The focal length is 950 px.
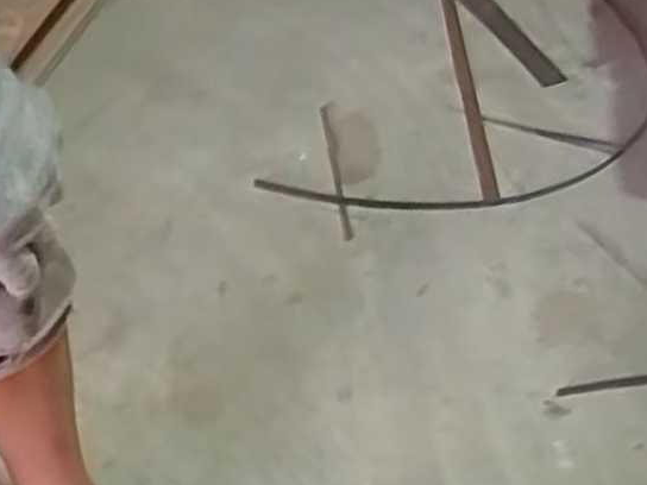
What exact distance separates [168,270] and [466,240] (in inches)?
14.05

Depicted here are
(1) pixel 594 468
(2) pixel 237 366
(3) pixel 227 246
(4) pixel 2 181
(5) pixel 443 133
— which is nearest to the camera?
(4) pixel 2 181

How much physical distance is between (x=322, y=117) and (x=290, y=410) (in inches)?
18.82

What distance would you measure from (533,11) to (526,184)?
18.32 inches

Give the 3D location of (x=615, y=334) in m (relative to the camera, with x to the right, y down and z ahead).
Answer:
(0.324, 0.102, 1.049)

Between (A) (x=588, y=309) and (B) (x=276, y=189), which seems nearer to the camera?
(A) (x=588, y=309)

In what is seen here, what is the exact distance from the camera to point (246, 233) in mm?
1164

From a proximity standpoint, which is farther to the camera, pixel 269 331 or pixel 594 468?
pixel 269 331

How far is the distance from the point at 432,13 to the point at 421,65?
0.126 m

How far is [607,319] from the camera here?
1066 mm

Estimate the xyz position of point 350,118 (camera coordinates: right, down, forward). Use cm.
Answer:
(3.7, -17.4, 131.7)

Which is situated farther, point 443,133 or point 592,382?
point 443,133

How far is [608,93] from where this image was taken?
135.9cm

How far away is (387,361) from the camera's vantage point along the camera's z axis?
1.027 metres

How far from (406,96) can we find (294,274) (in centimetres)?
38.5

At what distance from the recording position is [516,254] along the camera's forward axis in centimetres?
116.2

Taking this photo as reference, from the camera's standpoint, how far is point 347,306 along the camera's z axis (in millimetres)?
1086

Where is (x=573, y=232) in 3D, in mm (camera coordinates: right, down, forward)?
(305, -12, 1145)

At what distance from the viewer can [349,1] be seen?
5.213ft

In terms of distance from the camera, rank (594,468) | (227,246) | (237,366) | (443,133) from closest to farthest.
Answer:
(594,468)
(237,366)
(227,246)
(443,133)

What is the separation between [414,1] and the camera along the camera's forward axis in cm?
152.9

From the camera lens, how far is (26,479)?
2.601ft

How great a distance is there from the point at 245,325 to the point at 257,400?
0.102m
